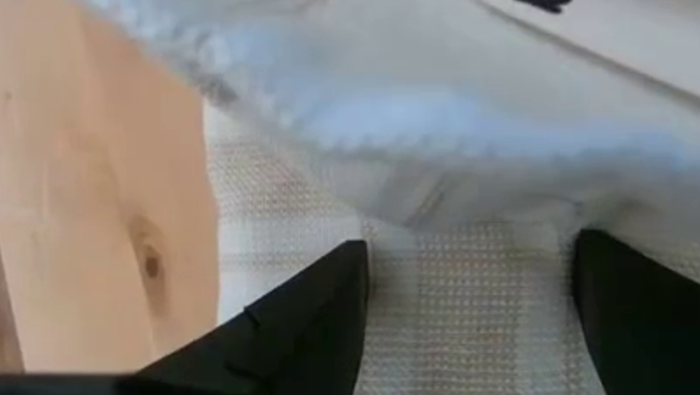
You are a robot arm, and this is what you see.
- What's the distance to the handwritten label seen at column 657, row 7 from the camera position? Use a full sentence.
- From where the picture was taken, the handwritten label seen at column 657, row 7 is about 10.1 cm away.
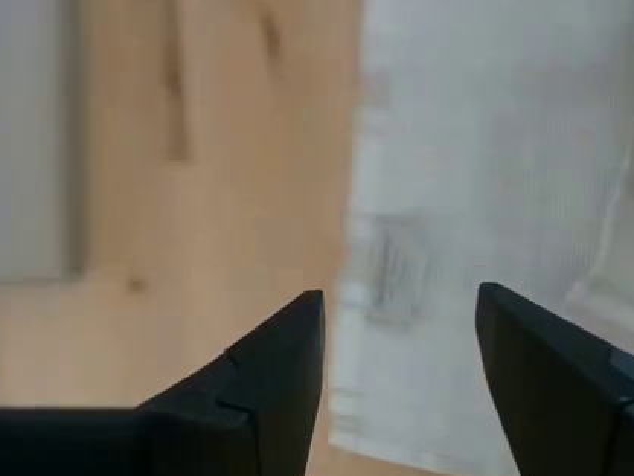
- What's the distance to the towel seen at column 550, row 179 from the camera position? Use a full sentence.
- From where the picture was taken, the towel seen at column 550, row 179 is about 18.8 cm away.
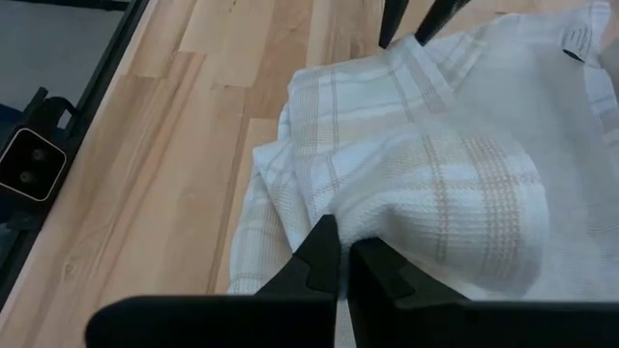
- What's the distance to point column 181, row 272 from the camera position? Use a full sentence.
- From where the picture was taken, point column 181, row 272 is about 22.3 cm away.
